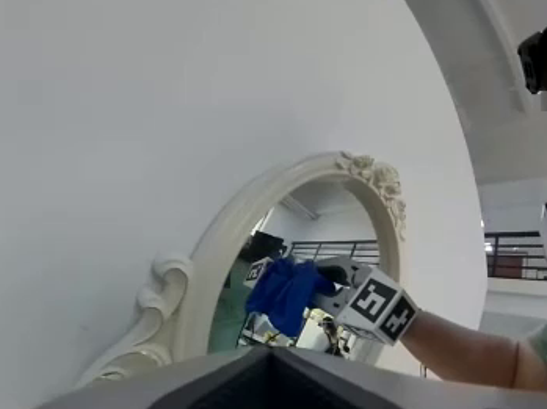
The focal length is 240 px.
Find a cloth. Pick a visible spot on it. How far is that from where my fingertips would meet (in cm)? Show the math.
Where the fingertips would meet: at (284, 339), depth ≈ 11.0 cm
Cloth: at (284, 292), depth ≈ 39.7 cm
Ahead = object depth − fingertip depth = 39.7 − 11.0 = 28.7 cm
Right of the fingertips ≈ 2.0 cm
Down from the fingertips ≈ 5.3 cm
Distance = √(ahead² + right² + down²) = √(28.7² + 2.0² + 5.3²) = 29.3 cm
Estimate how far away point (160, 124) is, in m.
0.33
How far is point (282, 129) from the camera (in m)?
0.43
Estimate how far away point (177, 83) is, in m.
0.34
